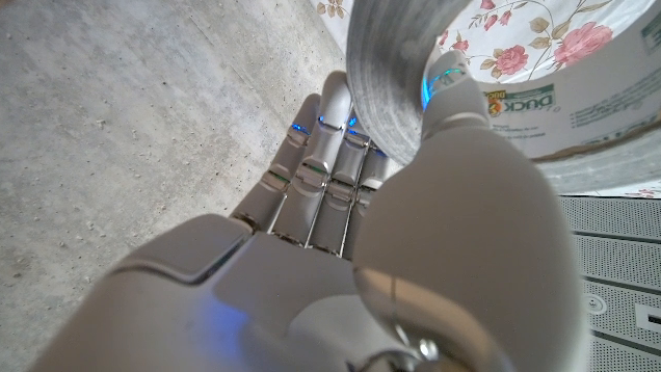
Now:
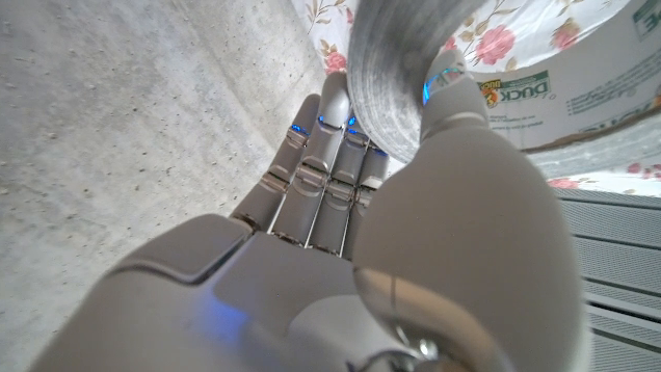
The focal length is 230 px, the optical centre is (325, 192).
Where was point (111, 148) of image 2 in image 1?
[201, 209]
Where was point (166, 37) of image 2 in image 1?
[238, 109]
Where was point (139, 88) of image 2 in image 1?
[220, 156]
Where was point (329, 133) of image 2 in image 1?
moved
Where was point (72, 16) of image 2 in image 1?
[174, 111]
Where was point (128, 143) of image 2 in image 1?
[212, 203]
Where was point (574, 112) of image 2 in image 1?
moved
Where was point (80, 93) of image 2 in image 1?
[179, 169]
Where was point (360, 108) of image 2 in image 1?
moved
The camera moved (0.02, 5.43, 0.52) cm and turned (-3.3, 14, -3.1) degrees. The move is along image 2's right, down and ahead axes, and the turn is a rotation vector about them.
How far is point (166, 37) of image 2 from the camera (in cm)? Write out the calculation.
In image 1: (238, 109)
Lens distortion: small, but non-square pixels can throw off triangulation
Estimated depth ≈ 39.9 cm
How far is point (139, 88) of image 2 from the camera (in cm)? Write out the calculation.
In image 1: (220, 156)
Lens distortion: small, but non-square pixels can throw off triangulation
Estimated depth ≈ 37.9 cm
